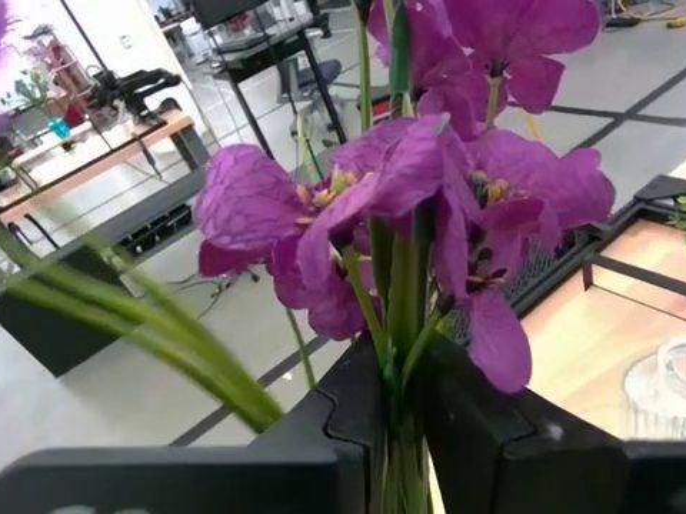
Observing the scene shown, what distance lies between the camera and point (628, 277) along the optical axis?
35.4 cm

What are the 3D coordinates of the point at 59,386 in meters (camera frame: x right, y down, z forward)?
(-1.411, 0.644, 2.309)

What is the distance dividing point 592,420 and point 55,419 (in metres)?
2.423

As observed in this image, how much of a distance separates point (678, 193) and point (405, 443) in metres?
0.680

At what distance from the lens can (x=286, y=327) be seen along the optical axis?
2050 millimetres

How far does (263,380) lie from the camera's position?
184.2cm

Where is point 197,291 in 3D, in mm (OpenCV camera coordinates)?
(-794, 192, 2552)

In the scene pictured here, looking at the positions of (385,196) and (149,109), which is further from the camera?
(149,109)

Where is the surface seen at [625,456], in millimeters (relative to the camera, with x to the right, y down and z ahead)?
(22, 15, 35)

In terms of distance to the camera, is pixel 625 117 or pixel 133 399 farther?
pixel 625 117

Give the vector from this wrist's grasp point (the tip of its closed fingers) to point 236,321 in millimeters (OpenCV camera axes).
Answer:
(-520, 291, 2110)

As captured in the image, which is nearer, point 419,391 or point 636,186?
point 419,391

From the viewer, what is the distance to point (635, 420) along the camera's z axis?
27.8 cm

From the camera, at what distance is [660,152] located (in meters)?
2.110

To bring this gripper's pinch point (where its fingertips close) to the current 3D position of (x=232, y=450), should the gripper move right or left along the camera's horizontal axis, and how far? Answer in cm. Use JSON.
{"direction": "left", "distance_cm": 2.1}

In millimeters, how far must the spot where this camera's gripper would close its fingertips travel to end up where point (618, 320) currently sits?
303

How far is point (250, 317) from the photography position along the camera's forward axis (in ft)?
7.255

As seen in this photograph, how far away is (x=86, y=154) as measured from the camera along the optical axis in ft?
7.560

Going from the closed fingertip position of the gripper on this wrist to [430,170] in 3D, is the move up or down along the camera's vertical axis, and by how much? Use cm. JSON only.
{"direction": "up", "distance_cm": 3.5}

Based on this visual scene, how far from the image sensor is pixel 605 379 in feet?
1.013

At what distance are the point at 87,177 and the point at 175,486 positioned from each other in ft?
8.338

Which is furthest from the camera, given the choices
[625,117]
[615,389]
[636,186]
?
[625,117]

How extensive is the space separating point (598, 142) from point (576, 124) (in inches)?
10.07

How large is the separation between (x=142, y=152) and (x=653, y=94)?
9.029ft

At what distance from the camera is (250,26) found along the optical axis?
251.7 centimetres

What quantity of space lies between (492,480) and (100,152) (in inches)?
102.76

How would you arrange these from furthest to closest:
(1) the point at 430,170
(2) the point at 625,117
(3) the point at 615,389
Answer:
(2) the point at 625,117, (3) the point at 615,389, (1) the point at 430,170
